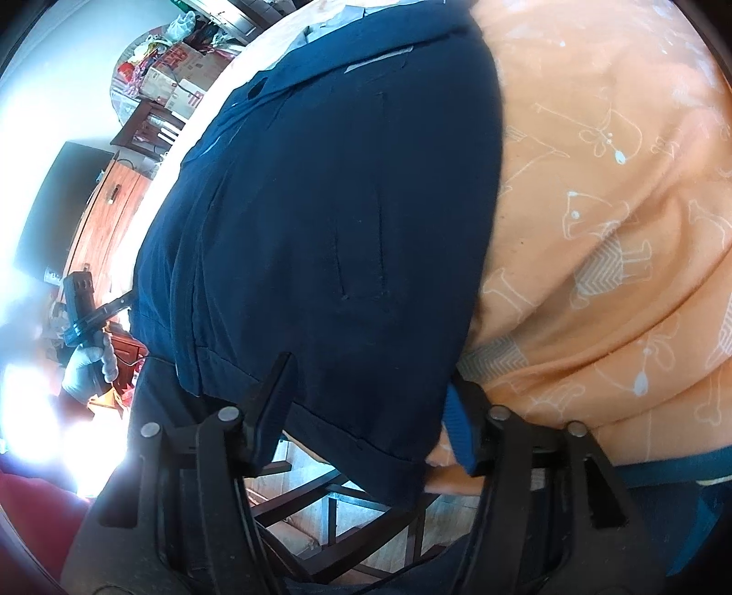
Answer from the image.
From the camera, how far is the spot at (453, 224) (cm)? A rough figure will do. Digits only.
11
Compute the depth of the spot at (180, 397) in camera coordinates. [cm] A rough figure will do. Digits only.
29
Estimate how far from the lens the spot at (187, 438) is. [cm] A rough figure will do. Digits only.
7
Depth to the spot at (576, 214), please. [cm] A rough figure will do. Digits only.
8
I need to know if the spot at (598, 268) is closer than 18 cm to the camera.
Yep.
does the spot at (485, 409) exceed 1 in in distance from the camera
Yep.
